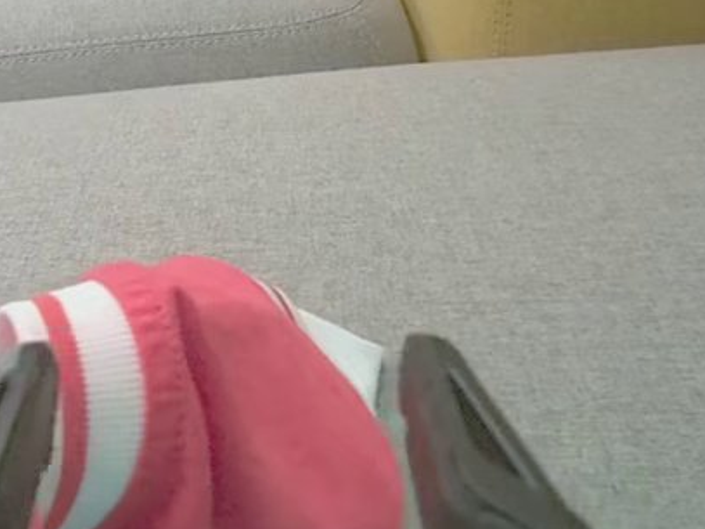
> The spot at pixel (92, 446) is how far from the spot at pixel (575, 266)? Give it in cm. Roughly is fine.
19 centimetres
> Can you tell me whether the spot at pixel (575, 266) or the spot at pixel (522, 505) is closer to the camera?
the spot at pixel (522, 505)
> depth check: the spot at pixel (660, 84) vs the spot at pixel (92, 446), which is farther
the spot at pixel (660, 84)
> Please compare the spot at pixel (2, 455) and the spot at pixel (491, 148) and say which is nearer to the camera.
the spot at pixel (2, 455)
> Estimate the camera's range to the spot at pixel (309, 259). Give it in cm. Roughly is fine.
27 centimetres
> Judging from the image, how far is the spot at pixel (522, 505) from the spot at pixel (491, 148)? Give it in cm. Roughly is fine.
26 centimetres
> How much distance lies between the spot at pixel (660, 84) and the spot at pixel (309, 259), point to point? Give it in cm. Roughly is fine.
20 centimetres
